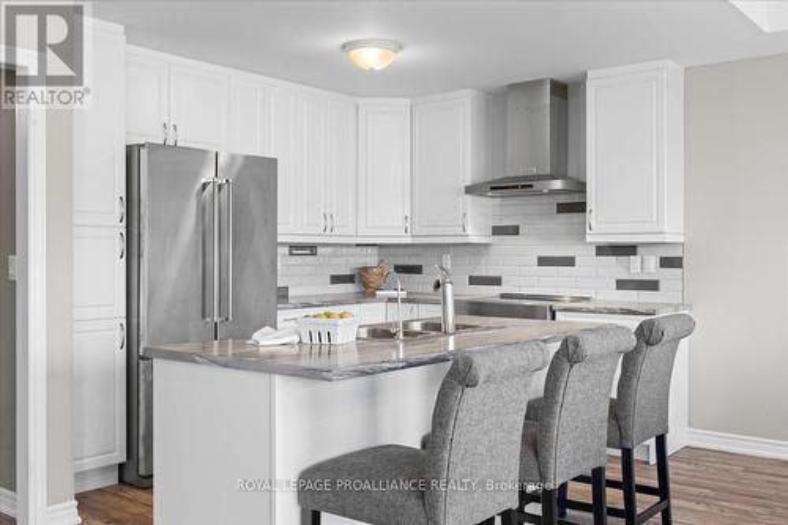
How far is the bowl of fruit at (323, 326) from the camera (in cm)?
286.7
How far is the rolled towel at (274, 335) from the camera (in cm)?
281.4
